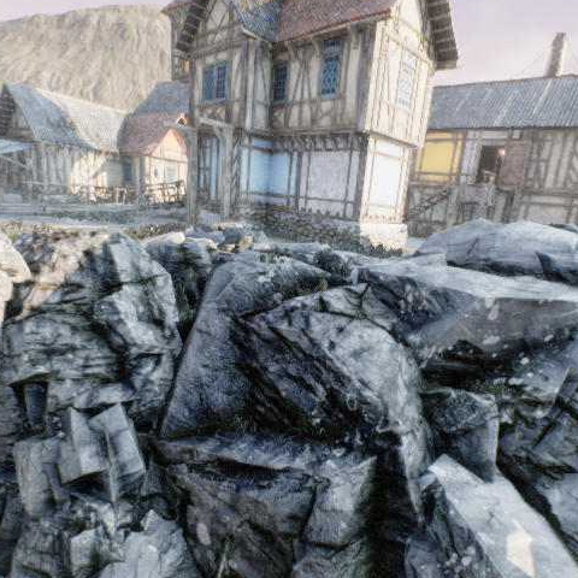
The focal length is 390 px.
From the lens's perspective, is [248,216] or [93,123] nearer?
[248,216]

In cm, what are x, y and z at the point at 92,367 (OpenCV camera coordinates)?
(-389, 157, 792)

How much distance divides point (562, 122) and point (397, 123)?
9163 millimetres

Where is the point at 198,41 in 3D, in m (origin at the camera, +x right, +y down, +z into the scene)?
(-3.71, -10.25, 16.29)

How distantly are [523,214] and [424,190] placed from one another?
5338mm

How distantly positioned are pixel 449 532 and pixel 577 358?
4866mm

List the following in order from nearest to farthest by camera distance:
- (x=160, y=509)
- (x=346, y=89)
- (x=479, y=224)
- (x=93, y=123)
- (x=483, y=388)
(x=160, y=509), (x=483, y=388), (x=479, y=224), (x=346, y=89), (x=93, y=123)

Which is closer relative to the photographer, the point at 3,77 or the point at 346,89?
the point at 346,89

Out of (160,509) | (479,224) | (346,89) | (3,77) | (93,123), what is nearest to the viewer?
(160,509)

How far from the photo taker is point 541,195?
17.9 metres

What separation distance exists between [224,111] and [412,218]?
1216cm

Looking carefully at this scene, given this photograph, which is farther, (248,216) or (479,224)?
(248,216)

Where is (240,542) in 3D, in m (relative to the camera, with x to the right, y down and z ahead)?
(-0.90, 4.77, 7.30)

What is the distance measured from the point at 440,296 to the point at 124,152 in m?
24.9

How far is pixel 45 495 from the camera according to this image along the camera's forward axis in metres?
7.33

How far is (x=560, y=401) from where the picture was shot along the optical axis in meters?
8.43

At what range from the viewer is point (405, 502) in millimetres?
7221

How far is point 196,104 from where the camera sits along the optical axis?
662 inches

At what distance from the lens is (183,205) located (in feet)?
68.7

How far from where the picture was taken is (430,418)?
26.9 ft

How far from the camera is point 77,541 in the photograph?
709 centimetres

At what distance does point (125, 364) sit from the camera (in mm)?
8263

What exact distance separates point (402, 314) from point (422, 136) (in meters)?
9.56
